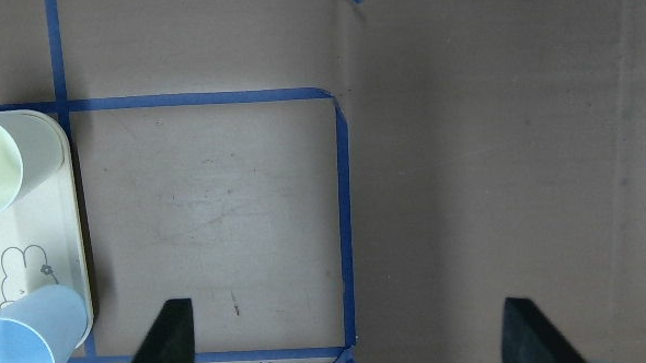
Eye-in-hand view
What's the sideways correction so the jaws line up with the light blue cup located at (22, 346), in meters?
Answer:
Left by 0.269 m.
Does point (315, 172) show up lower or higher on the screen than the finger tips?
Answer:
Higher.
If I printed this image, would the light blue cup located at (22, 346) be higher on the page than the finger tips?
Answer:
No.
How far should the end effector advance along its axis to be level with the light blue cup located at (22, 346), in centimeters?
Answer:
26.2 cm.
